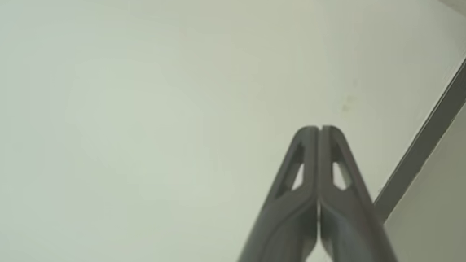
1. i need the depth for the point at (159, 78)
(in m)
Approx. 0.648 m
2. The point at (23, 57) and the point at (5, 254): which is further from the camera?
The point at (5, 254)
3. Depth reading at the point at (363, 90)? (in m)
Approx. 0.647 m
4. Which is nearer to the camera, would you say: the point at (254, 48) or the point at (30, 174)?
The point at (254, 48)
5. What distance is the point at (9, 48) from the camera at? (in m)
Approx. 0.623 m
